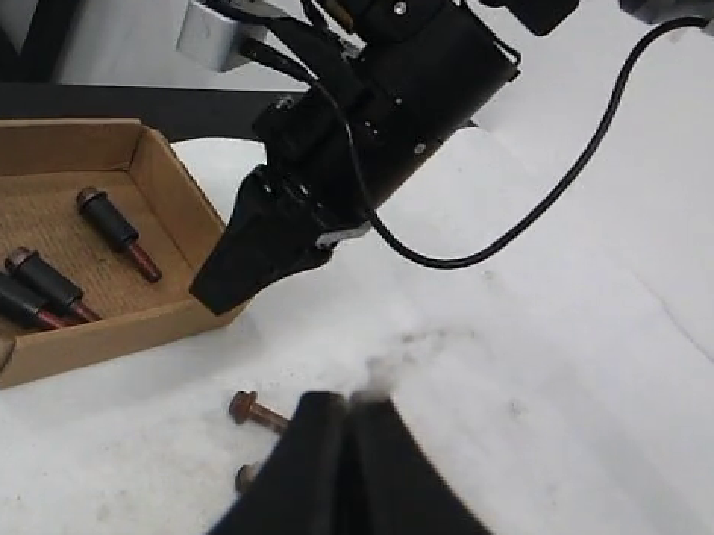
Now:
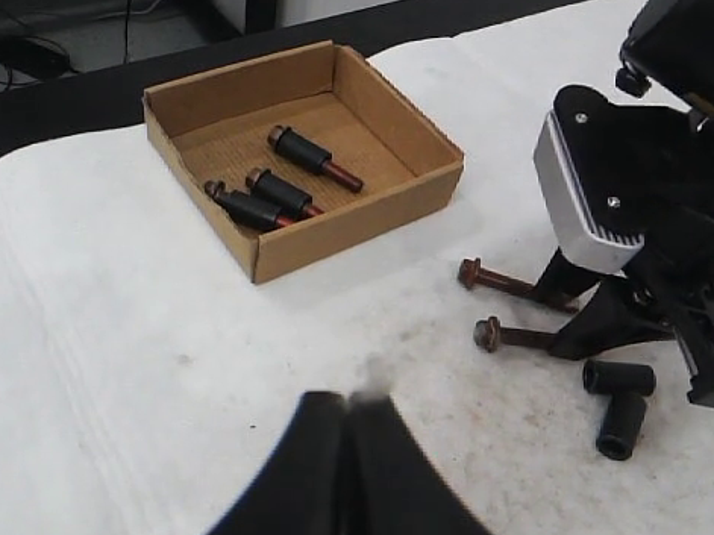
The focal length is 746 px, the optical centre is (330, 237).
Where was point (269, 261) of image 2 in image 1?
[20, 365]
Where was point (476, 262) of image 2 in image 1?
[252, 396]
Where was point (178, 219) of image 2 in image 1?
out of view
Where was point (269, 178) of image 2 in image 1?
[35, 262]
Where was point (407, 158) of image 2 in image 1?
[197, 267]
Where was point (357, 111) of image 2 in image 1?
[151, 200]
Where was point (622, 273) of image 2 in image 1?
hidden
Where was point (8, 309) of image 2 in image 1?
out of view
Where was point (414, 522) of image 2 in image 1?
on the gripper
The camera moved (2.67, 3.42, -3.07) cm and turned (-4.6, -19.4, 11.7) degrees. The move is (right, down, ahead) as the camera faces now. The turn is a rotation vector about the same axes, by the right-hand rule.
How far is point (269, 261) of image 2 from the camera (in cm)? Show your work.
Same point in image 1: (20, 365)
Lens distortion: small
With the camera's turn undone = (20, 365) rotated by (4.6, 19.4, -11.7) degrees = (312, 328)
Disparity in y = 328 - 261 = 67 px
Pixels from centre = 328 - 237 = 91 px
Depth = (focal length · move down - pixels from centre · move ahead) / disparity = (746 · 3.42 - 91 · (-3.07)) / 67 = (2551.32 - (-279.37)) / 67 = 2830.69 / 67 = 42.2 cm
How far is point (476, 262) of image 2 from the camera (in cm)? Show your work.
Same point in image 1: (252, 396)
Lens distortion: small
With the camera's turn undone = (252, 396) rotated by (4.6, 19.4, -11.7) degrees = (535, 324)
Disparity in y = 324 - 262 = 62 px
Pixels from centre = 324 - 237 = 87 px
Depth = (focal length · move down - pixels from centre · move ahead) / disparity = (746 · 3.42 - 87 · (-3.07)) / 62 = (2551.32 - (-267.09)) / 62 = 2818.41 / 62 = 45.5 cm
